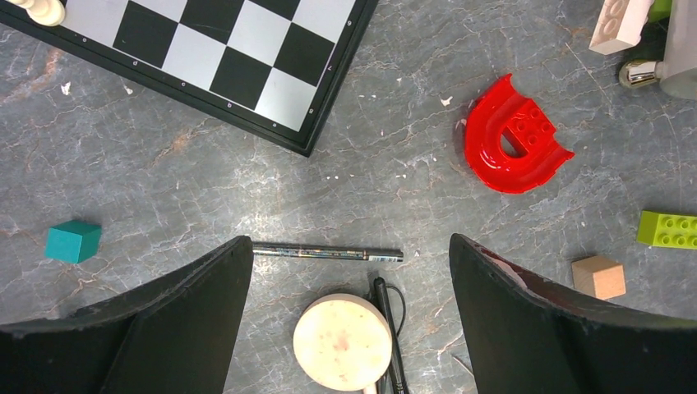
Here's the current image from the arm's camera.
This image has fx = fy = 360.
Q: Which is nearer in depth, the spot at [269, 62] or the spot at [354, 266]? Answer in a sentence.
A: It's the spot at [269, 62].
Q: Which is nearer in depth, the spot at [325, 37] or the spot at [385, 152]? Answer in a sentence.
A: It's the spot at [325, 37].
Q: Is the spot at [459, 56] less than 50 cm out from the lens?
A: yes
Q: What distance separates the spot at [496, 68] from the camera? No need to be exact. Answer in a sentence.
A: I'd say 31 cm.
